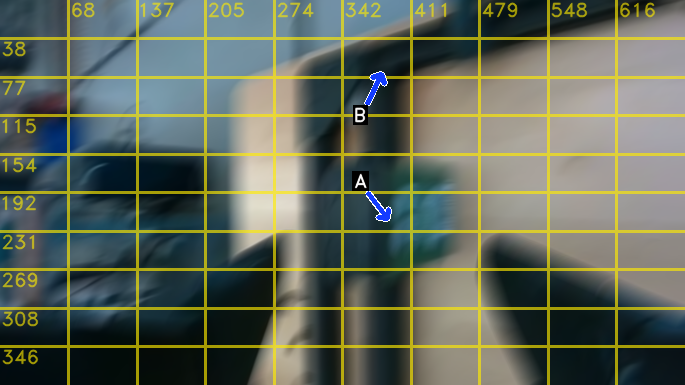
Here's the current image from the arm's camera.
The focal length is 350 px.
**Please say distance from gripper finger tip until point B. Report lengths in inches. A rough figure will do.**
6 in

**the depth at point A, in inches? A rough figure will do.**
6 in

